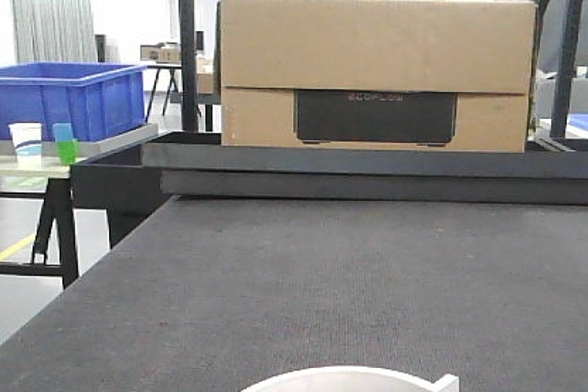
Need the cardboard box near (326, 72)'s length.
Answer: 1.5 feet
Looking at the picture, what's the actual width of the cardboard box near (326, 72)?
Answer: 0.7 feet
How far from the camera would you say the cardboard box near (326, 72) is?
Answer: 3.4 feet
